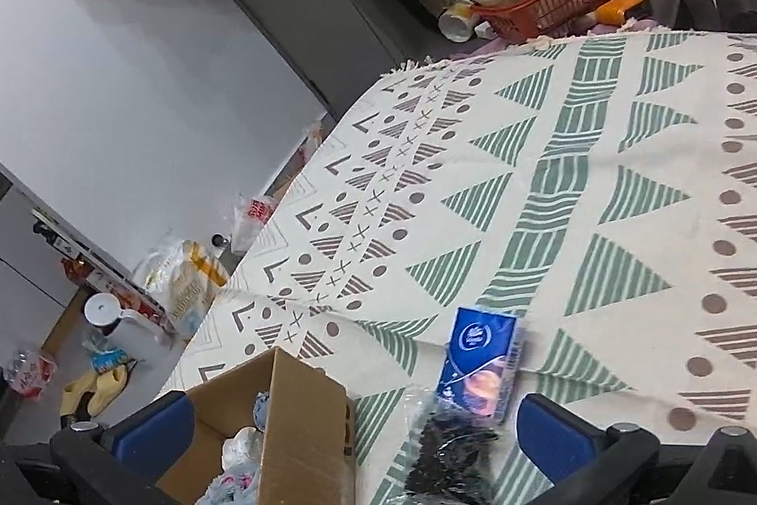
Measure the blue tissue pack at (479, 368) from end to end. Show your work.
True size ≈ 6.9 cm
Edge pixels: (469, 411), (493, 312)
Apparent size = √((493 - 469)² + (411 - 312)²) = 102 px
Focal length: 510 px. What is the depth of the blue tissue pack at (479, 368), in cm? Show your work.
Depth = focal length × true size / apparent size = 510 × 6.9 / 102 = 34.5 cm
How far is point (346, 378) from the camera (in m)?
0.449
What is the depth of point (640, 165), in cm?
36.4
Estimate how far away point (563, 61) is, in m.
0.505
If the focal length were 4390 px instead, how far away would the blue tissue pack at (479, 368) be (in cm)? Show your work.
Depth = focal length × true size / apparent size = 4390 × 6.9 / 102 = 297.0 cm
